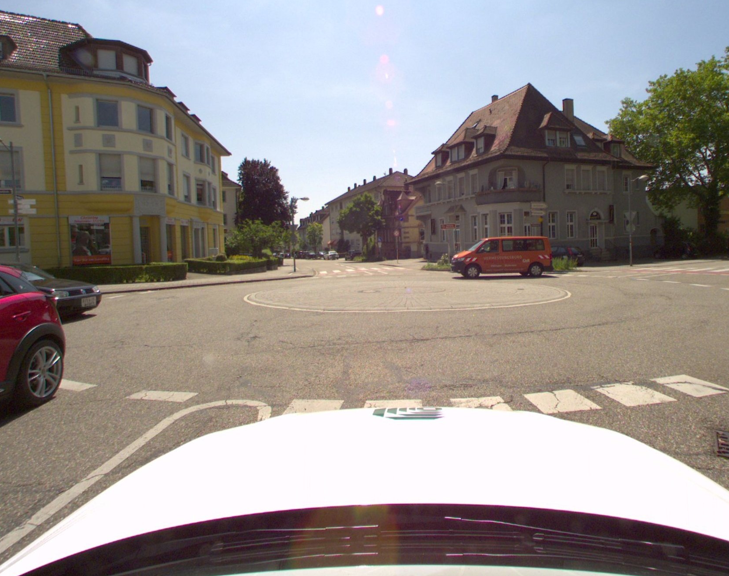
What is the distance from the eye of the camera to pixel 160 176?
1050 inches

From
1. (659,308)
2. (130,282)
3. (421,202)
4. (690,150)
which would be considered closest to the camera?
(659,308)

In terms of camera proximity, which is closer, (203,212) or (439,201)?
(203,212)

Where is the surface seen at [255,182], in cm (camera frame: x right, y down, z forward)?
(-1386, -1365, 5546)

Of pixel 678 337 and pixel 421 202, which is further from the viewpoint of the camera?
pixel 421 202

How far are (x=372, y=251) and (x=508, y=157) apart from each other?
113ft

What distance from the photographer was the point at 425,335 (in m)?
6.91

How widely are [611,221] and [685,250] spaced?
727 centimetres

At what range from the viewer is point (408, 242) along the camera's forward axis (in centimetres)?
5255

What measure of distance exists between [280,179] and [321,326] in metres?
52.7

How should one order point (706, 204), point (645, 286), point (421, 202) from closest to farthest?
point (645, 286) < point (706, 204) < point (421, 202)

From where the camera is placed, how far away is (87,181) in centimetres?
2441

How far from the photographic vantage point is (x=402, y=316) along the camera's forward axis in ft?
27.7

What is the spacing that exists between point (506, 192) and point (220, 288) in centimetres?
2210

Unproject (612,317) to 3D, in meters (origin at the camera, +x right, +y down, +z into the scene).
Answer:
(4.83, 0.56, 7.92)

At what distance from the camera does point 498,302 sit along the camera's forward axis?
9.76m

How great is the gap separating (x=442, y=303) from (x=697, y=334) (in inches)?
190

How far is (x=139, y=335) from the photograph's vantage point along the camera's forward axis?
26.7 feet

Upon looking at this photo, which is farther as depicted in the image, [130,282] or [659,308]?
[130,282]

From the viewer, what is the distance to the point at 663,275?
17.7 metres

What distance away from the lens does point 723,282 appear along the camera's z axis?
45.6 feet

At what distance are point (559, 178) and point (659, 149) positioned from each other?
48.8 feet

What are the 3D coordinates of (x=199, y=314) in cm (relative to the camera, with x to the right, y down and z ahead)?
(-374, 57, 1029)
